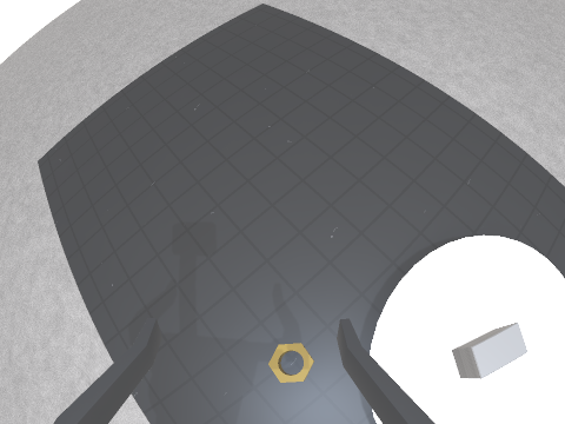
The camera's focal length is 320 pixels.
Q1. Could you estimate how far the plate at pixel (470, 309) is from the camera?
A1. 24.6 cm

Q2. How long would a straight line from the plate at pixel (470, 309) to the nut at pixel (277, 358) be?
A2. 17.6 cm

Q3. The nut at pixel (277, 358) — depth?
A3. 24.2 cm

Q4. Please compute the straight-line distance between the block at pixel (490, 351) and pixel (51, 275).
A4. 146.1 cm

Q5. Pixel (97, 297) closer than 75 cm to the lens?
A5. yes

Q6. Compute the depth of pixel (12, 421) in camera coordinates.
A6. 80.2 cm

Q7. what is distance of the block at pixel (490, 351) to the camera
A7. 19.1 cm

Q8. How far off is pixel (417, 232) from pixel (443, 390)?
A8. 14.9 cm

